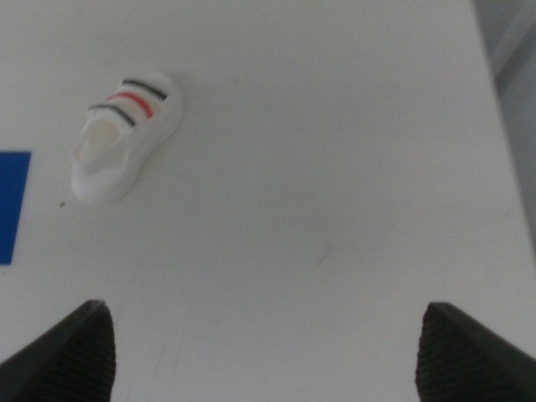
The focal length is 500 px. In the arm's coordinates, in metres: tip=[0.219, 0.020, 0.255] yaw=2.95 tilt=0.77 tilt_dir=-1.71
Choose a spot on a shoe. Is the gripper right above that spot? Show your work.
Shoe: pixel (125, 151)
Going straight down, the gripper lands at: (267, 394)
Error right in the image ≈ -0.113 m
Error up in the image ≈ 0.186 m
Image right, in the arm's axes = (cos(yaw), sin(yaw)) = (cos(2.95), sin(2.95)) = (-0.982, 0.190)
Image up, in the arm's axes = (-sin(yaw), cos(yaw)) = (-0.190, -0.982)
Move = error right × image right + error up × image up = -0.113 × (-0.982, 0.190) + 0.186 × (-0.190, -0.982) = (0.076, -0.204) m
New position = tip + move = (0.219, 0.020) + (0.076, -0.204) = (0.295, -0.184) m
Distance to move = √(0.076² + (-0.204)²) = 0.218 m
Lined up (within 0.02 m)? 0.218 ≥ 0.02, so no
